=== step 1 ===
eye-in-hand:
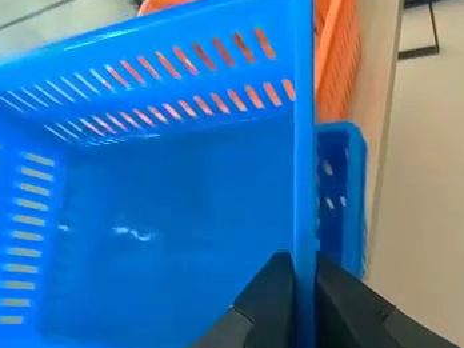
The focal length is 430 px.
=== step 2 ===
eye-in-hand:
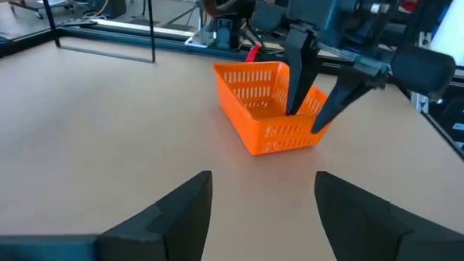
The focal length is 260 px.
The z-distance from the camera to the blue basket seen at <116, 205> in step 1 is 8.6 inches.
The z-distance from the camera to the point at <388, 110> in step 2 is 19.3 inches.
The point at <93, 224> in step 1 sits 8.7 inches from the camera.
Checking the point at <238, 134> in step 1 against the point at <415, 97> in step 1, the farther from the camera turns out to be the point at <415, 97> in step 1.
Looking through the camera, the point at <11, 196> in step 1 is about 8.7 inches away.
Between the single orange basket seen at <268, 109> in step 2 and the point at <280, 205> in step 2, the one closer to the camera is the point at <280, 205> in step 2.
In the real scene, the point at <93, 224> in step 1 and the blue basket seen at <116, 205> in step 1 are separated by 0.6 inches, point to point.
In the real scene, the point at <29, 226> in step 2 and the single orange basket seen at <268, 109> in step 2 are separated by 12.8 inches, point to point.
